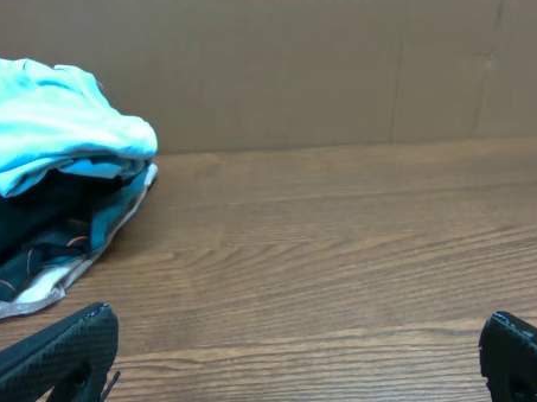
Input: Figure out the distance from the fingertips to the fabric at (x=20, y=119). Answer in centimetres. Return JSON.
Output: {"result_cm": 33.2}
